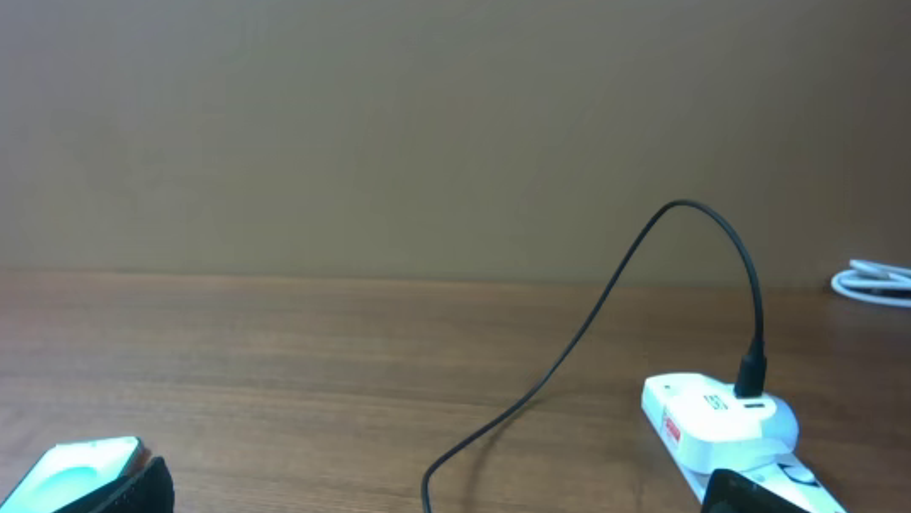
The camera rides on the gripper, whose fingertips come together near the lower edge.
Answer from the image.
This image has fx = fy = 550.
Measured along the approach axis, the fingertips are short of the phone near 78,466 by 21.4 centimeters.
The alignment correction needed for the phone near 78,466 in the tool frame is 24.5 centimeters left and 18.9 centimeters down.
